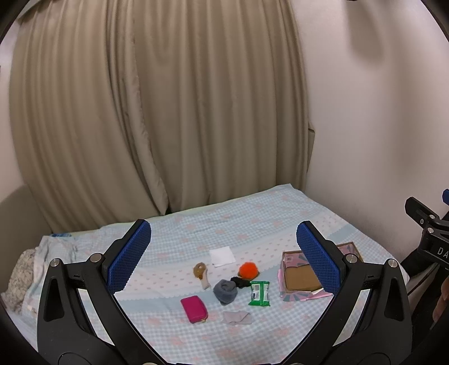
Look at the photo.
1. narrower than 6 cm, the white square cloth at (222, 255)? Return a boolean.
false
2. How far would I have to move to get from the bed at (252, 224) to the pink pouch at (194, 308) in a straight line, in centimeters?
55.5 cm
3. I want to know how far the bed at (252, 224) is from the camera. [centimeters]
90.5 cm
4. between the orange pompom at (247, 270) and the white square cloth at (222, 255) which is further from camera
the white square cloth
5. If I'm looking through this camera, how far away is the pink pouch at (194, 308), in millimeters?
448 mm
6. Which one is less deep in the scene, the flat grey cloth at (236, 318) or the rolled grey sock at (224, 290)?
the flat grey cloth
